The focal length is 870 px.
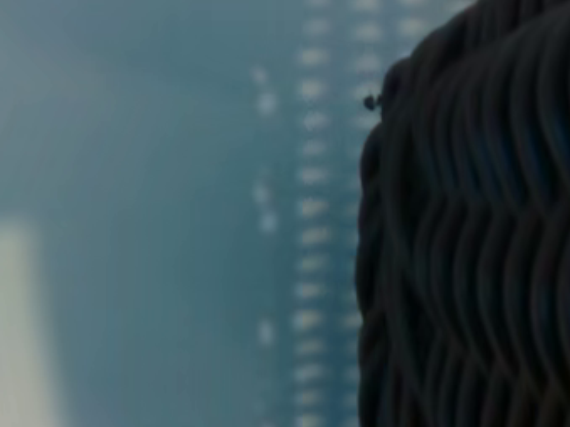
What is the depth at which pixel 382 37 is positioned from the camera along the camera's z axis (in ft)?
0.585

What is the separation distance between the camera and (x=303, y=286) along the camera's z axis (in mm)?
180

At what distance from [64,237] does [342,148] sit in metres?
0.059

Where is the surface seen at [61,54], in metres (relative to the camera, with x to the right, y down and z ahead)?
(-0.038, -0.027, 0.148)

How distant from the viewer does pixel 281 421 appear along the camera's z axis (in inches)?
7.23

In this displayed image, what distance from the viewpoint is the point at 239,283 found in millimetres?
172

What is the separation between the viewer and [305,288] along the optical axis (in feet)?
0.591

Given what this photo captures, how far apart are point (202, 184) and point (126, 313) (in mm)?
28

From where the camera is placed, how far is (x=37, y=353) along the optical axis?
0.506ft

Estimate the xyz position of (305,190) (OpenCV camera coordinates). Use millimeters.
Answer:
(4, -5, 176)

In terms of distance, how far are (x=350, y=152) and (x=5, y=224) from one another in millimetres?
71

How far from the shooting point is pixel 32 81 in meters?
0.146

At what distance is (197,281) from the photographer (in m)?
0.168

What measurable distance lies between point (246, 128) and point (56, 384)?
0.060 metres

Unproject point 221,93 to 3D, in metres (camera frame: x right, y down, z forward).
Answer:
(-0.012, -0.022, 0.163)

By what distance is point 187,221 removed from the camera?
164mm

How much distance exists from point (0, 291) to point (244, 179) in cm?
5.1
